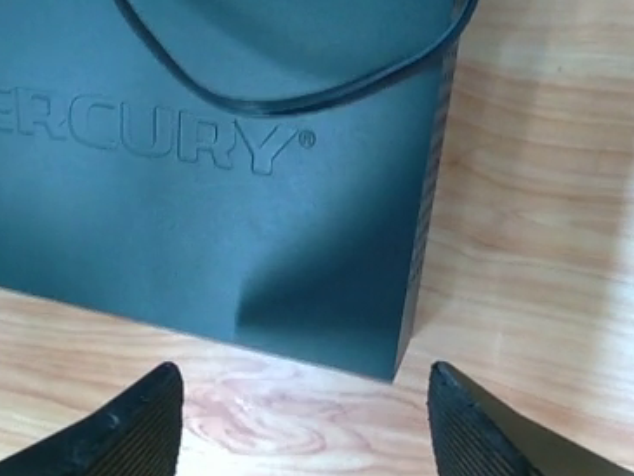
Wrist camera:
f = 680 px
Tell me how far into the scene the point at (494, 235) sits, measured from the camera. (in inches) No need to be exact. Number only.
6

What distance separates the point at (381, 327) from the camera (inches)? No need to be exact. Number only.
6

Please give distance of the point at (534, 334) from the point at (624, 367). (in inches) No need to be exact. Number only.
1

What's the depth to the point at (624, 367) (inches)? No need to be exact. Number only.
6

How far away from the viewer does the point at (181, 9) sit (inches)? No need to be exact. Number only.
6

